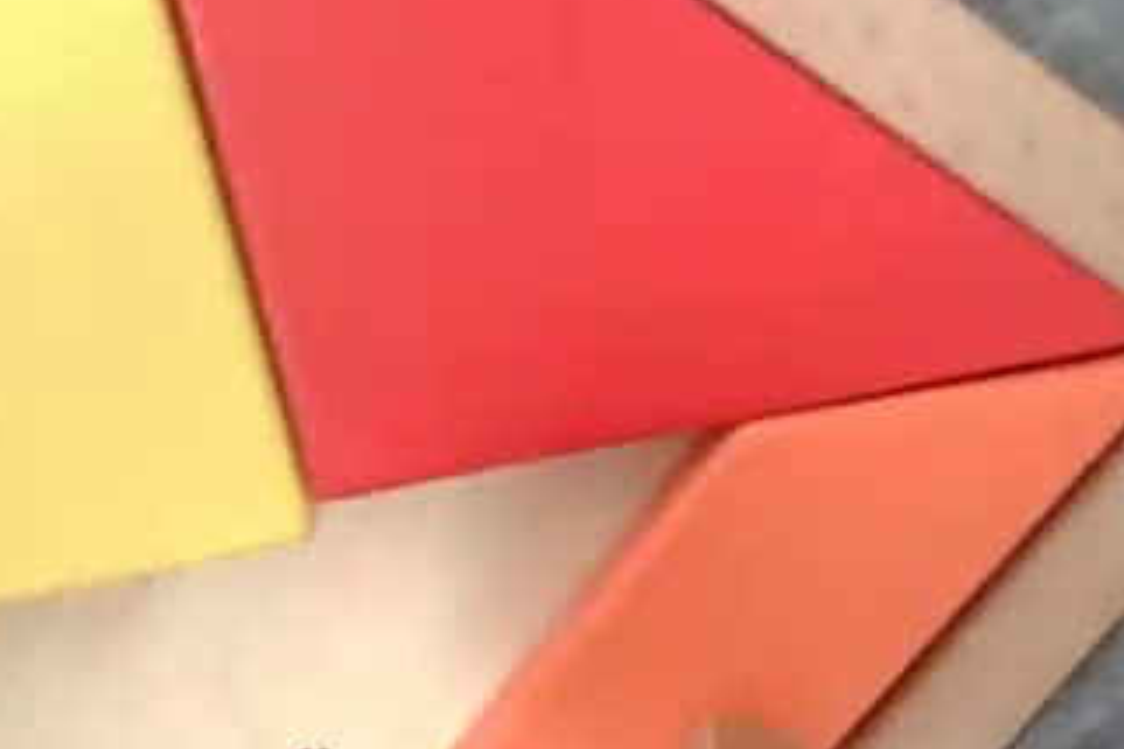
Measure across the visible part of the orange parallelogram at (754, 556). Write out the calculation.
Real size ≈ 2.7 cm
Edges: (668, 478), (894, 683)
Size in pixels = √((894 - 668)² + (683 - 478)²) = 305 px
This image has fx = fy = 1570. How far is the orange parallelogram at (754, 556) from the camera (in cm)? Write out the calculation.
Depth = focal length · real size / size in pixels = 1570 · 2.7 / 305 = 13.9 cm
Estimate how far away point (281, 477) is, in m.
0.130
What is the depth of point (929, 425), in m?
0.128
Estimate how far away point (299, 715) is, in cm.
14.7
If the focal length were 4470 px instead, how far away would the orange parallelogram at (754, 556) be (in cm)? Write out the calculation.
Depth = focal length · real size / size in pixels = 4470 · 2.7 / 305 = 39.6 cm
